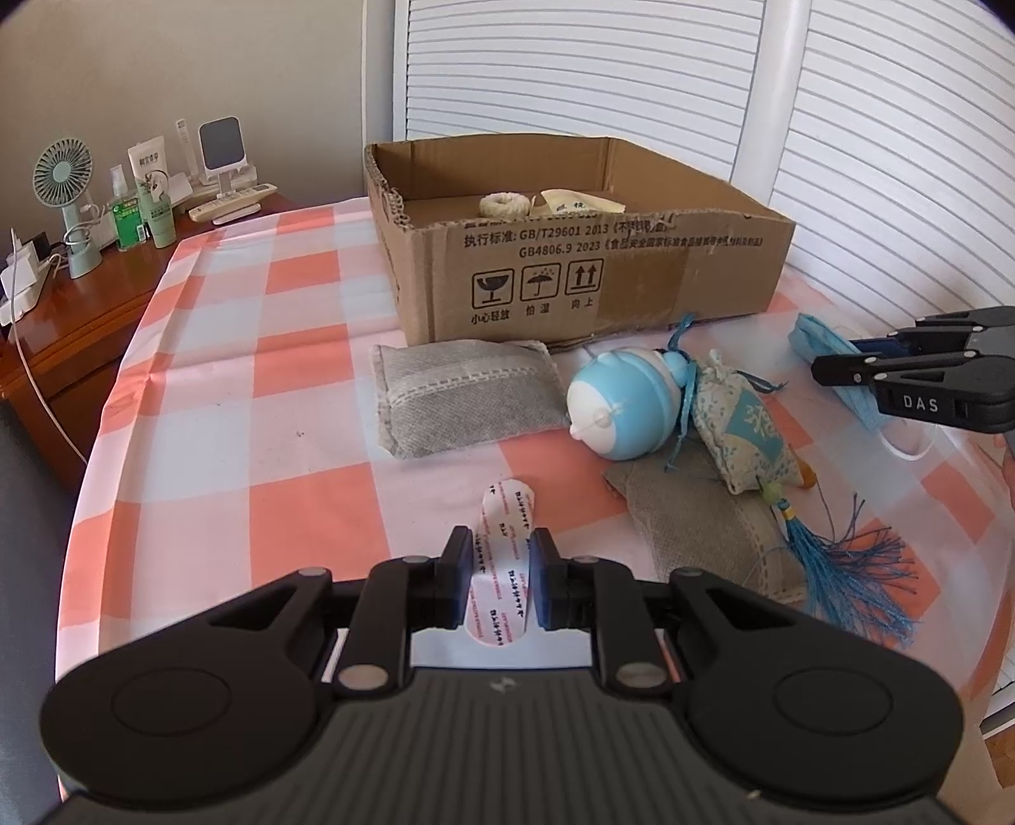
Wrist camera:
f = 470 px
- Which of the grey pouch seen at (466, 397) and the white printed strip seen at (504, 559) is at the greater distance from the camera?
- the grey pouch
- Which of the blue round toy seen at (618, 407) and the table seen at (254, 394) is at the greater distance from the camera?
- the table
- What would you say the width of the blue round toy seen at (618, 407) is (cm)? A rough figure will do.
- approx. 5 centimeters
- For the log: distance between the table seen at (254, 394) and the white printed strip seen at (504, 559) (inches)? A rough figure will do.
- approx. 6 inches
